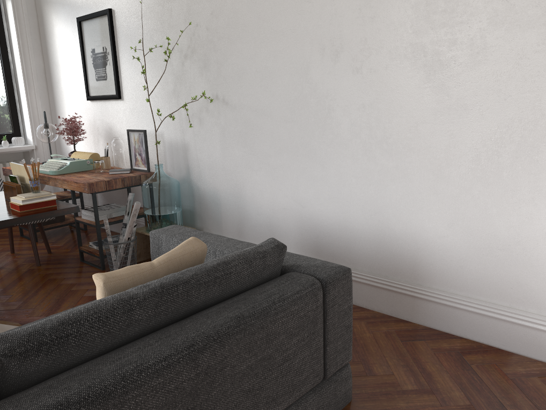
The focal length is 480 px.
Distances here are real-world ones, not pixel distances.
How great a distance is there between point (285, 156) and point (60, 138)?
3.49 metres

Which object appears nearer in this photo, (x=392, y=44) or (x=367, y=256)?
(x=392, y=44)

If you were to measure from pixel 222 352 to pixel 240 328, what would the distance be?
3.9 inches

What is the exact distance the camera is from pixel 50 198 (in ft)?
9.51

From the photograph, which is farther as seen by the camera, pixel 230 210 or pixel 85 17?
pixel 85 17

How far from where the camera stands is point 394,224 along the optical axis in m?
2.87

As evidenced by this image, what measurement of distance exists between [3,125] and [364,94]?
461 cm

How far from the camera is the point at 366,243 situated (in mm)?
3032

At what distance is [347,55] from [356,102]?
284 millimetres

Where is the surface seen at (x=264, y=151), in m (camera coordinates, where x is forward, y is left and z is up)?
(3.48, 0.06, 0.39)

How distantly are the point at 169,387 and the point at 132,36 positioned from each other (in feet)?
12.2

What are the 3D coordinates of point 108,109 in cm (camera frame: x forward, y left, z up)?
(481, 165, 96)

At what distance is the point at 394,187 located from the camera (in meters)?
2.82

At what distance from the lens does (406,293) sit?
2.87 metres

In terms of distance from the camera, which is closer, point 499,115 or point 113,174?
point 499,115

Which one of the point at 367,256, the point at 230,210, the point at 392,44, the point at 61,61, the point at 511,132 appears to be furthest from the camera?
the point at 61,61

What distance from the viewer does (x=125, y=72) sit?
14.7 feet

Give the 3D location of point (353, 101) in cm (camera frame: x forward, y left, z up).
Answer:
(291, -49, 63)

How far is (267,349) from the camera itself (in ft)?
5.43

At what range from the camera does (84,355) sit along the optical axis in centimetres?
133

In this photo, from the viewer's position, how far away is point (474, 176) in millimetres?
2498

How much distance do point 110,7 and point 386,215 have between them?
329cm

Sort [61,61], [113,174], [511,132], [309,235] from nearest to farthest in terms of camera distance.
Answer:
[511,132] → [309,235] → [113,174] → [61,61]
